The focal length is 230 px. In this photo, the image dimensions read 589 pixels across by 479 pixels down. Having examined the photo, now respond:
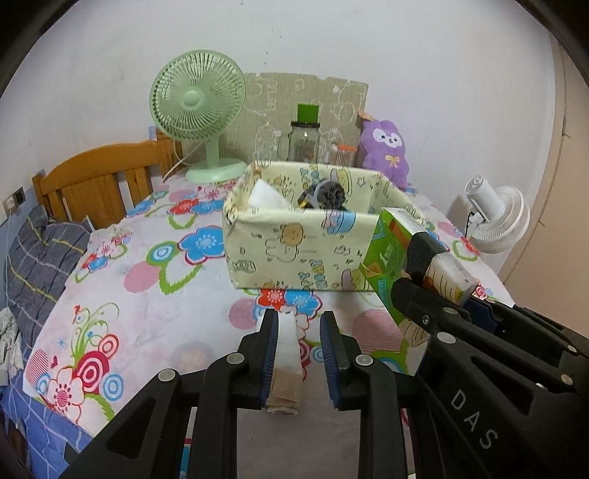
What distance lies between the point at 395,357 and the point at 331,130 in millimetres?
624

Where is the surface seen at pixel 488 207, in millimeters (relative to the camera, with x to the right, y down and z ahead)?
(652, -171, 550)

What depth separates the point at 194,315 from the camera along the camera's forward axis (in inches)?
8.26

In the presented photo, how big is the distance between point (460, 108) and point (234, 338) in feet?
3.002

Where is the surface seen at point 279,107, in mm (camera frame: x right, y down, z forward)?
(-50, -428, 546)

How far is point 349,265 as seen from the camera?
0.219m

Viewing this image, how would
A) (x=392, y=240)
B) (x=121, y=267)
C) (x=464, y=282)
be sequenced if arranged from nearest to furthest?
(x=464, y=282) → (x=392, y=240) → (x=121, y=267)

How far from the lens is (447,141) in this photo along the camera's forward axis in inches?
23.20

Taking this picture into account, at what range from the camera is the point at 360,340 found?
0.658 ft

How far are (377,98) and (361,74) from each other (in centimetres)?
8.9

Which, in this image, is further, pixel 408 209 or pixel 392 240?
pixel 408 209

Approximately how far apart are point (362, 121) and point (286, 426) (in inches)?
28.21

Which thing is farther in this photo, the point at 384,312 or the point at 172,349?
the point at 384,312

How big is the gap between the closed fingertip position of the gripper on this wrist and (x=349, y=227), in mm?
96

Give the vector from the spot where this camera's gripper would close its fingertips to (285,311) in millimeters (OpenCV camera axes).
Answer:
(-11, 19, 93)

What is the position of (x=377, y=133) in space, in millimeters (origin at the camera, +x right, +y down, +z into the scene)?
(220, -337, 525)

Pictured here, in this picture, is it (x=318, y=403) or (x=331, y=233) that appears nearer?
(x=318, y=403)

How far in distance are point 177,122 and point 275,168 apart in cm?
27.6

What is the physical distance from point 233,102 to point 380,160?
0.383 m

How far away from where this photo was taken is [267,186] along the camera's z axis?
0.278m

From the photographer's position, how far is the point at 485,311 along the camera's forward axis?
85 mm

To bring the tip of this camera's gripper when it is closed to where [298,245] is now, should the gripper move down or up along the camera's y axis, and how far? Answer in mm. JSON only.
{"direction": "up", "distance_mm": 45}

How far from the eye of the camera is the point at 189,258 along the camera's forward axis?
0.277 metres

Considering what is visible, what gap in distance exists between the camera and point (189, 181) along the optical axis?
0.499 metres

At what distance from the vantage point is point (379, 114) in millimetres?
556

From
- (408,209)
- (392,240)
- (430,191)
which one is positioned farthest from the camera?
(430,191)

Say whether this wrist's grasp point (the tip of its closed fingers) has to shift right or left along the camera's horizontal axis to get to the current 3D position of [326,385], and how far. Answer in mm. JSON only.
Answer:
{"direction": "right", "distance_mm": 25}
